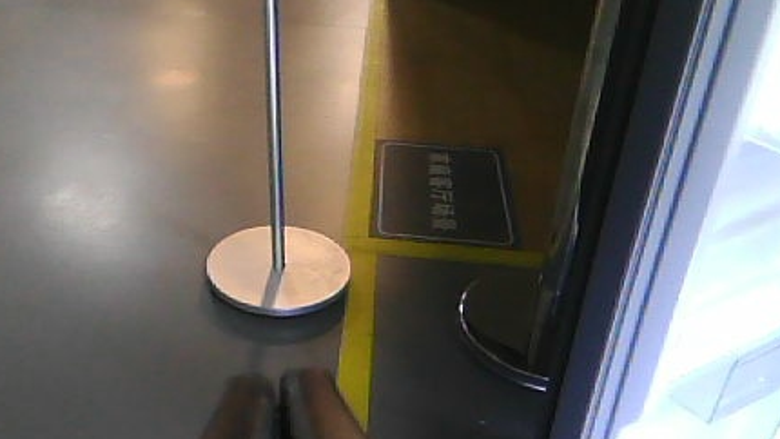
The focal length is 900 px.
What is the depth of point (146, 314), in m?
1.594
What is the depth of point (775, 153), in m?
0.703
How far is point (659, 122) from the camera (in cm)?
71.5
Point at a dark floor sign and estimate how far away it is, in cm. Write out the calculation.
Pixel: (438, 193)
Opposite edges: (378, 188), (509, 199)
Size in the image = √((509 − 378)² + (199 − 188)²) = 131 px
True size ≈ 28.2 cm
Depth = focal length × true size ÷ size in the image = 900 × 28.2 ÷ 131 = 193.7 cm
